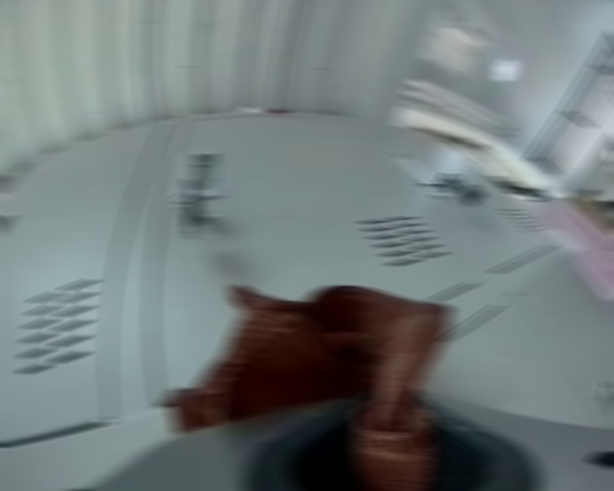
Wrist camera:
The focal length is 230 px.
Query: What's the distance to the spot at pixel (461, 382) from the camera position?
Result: 4.2 inches.
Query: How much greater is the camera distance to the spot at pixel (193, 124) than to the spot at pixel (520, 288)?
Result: 8.1 inches.
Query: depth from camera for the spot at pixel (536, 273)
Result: 7.5 inches.
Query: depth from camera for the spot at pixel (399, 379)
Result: 2.8 inches.
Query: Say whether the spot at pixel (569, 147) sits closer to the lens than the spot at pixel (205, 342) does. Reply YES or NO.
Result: NO.
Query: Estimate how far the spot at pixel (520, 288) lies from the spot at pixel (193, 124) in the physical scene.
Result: 20.9 inches.
